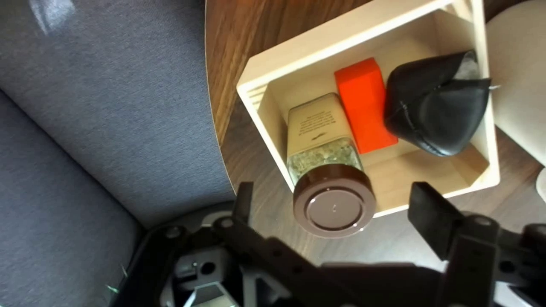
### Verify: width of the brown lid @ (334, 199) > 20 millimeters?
yes

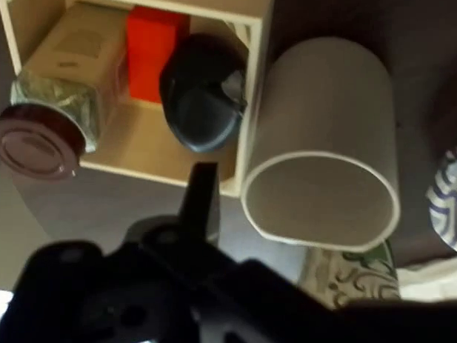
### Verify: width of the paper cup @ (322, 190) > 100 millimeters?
no

